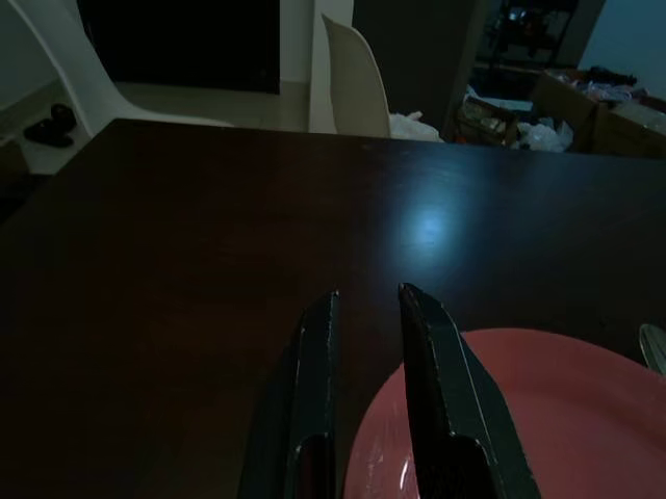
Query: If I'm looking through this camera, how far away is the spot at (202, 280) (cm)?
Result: 28.6 cm
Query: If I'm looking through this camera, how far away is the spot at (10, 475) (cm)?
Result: 18.6 cm
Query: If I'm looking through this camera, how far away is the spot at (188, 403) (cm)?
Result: 21.6 cm
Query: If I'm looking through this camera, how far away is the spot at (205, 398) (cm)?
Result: 22.0 cm
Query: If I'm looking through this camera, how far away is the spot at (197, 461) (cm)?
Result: 19.6 cm
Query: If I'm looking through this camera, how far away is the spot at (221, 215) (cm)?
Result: 34.3 cm
